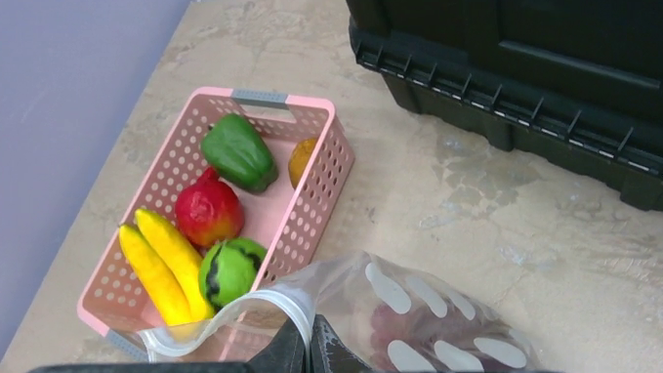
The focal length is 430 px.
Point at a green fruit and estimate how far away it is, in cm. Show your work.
Location: (232, 261)
Opposite edges: (201, 289), (262, 247)
Apparent size = sqrt((262 - 201)^2 + (289 - 247)^2) = 74 px
Physical size ≈ 7.1 cm
Distance from the camera = focal length * physical size / apparent size = 430 * 7.1 / 74 = 41.3 cm
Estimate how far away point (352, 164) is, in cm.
46.9
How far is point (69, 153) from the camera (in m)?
0.66
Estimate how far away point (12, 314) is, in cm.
63.3
